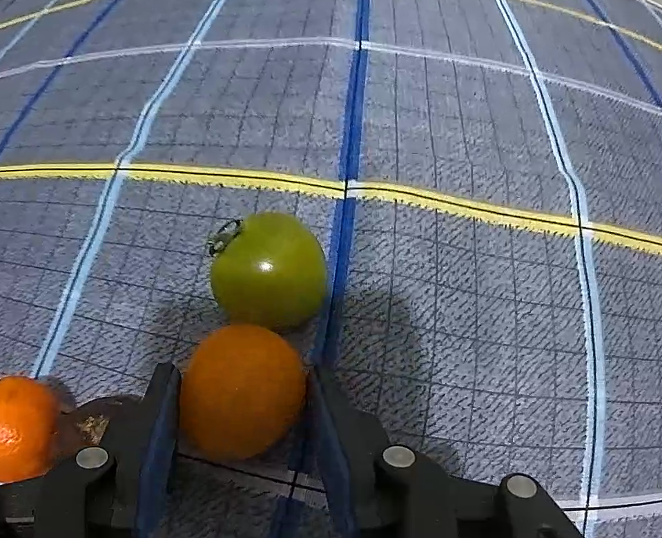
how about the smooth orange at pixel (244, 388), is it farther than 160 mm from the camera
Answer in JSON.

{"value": false}

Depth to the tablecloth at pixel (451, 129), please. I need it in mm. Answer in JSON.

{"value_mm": 185}

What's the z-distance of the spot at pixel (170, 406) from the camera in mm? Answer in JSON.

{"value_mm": 95}

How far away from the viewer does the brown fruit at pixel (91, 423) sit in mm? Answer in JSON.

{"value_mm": 103}

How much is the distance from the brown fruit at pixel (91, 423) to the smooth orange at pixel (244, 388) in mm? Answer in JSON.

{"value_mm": 50}

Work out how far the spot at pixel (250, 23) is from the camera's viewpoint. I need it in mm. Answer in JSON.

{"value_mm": 233}

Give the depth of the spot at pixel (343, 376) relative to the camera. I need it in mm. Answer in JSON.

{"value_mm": 132}

